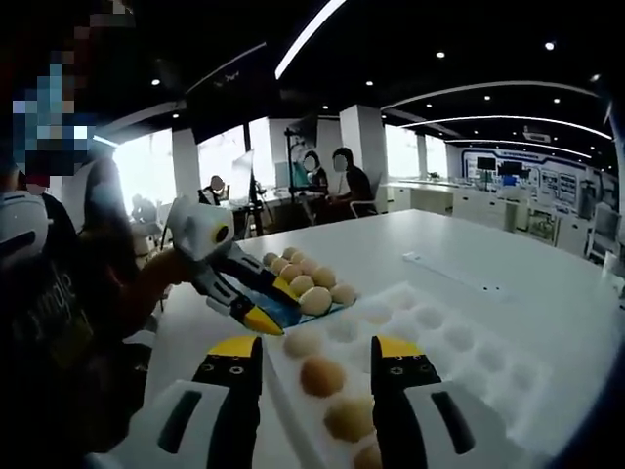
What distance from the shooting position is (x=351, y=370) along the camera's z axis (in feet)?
0.578

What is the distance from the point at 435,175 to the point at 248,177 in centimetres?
630.6

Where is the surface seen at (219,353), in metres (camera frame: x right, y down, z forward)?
(-0.044, 0.051, 0.077)

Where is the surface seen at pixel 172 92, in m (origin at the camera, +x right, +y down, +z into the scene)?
(-2.528, -2.646, 2.221)

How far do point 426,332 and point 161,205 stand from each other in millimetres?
5054

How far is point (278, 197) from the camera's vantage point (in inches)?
95.62

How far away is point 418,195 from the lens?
295.4 centimetres

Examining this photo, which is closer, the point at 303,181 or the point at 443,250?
the point at 443,250

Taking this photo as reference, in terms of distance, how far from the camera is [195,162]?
12.630ft

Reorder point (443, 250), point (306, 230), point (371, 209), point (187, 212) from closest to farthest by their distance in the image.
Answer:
point (187, 212) < point (443, 250) < point (306, 230) < point (371, 209)

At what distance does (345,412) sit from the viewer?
12.7 cm

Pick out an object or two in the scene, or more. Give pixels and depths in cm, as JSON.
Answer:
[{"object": "egg tray", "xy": [439, 332], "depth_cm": 20.3}, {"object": "brown egg", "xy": [322, 376], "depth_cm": 15.7}]

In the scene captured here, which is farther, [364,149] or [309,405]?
[364,149]

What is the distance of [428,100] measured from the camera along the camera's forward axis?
337.5 cm

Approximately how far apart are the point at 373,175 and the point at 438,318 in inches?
91.19

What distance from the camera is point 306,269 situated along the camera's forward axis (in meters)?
0.378

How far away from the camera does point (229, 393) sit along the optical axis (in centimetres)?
5.2

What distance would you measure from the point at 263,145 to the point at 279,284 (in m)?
4.777
